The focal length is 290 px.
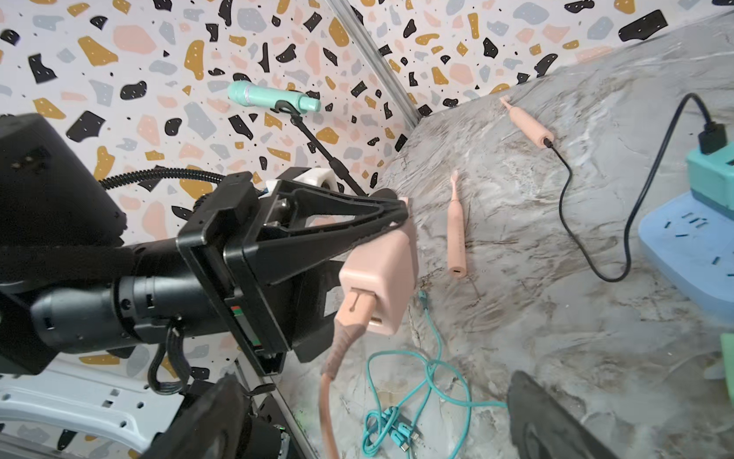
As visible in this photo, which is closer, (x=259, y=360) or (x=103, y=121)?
(x=259, y=360)

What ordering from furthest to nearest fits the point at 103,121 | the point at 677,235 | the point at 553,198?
1. the point at 103,121
2. the point at 553,198
3. the point at 677,235

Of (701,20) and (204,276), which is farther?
(701,20)

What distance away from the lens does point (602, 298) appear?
26.4cm

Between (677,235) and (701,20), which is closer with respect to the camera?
(677,235)

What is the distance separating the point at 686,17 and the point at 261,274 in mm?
672

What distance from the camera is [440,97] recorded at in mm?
789

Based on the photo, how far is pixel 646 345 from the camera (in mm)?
225

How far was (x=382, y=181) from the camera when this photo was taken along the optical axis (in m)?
0.754

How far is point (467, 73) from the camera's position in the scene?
0.691 metres

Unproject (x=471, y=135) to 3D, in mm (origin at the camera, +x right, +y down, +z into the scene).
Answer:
(217, -181, 597)

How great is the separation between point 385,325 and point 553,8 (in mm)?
635

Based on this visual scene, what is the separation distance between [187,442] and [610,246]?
0.358m

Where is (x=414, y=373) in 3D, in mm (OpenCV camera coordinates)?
(57, 157, 350)

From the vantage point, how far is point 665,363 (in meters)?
0.213

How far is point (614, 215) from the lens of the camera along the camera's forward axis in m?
0.304

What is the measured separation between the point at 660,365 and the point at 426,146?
1.894 ft

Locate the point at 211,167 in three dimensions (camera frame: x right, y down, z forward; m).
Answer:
(-0.330, -0.123, 0.636)

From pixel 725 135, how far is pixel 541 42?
46.0cm

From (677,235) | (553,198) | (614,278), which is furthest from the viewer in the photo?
(553,198)

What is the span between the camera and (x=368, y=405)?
365 mm

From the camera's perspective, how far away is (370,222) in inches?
5.71

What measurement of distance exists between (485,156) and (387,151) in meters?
0.385
